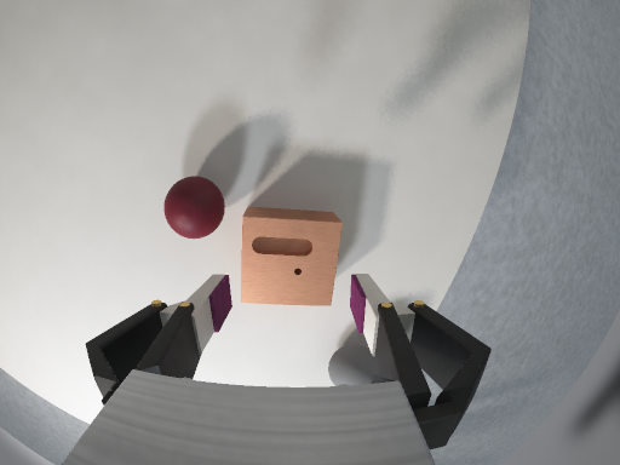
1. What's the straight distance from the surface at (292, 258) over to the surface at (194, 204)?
~8.7 centimeters.
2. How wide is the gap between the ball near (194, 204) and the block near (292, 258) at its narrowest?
~1.7 centimeters.
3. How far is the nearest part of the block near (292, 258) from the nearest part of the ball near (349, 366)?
~6.9 centimeters.
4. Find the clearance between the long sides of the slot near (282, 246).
~1.4 centimeters.
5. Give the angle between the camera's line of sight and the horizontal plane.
~72 deg.
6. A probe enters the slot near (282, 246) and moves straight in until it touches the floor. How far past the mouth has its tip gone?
~0.8 centimeters.
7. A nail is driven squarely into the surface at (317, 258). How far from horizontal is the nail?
~89 deg.
